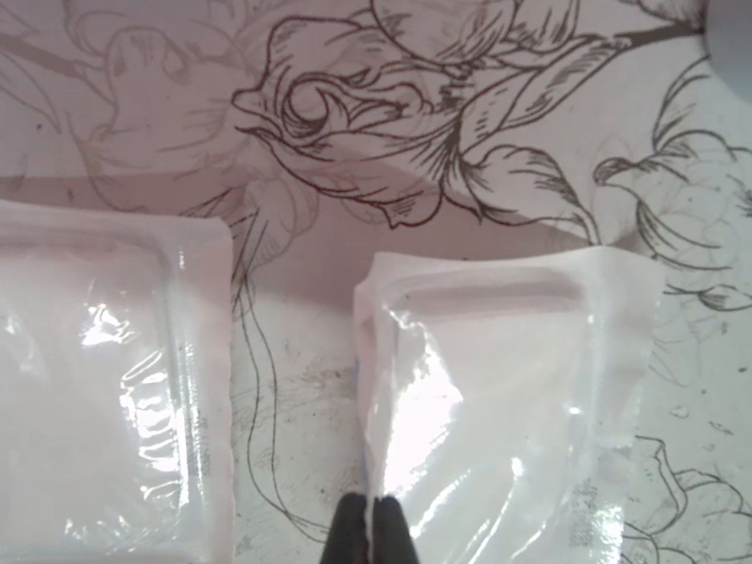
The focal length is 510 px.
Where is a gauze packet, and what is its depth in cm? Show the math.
Location: (500, 352)
Edges: (365, 442), (633, 442)
Size in pixels = 633 - 365 = 268 px
Physical size ≈ 7.3 cm
Distance = focal length × physical size / size in pixels = 510 × 7.3 / 268 = 13.9 cm
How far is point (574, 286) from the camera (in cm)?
12.7
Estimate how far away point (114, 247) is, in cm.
11.9
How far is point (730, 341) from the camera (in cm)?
13.4
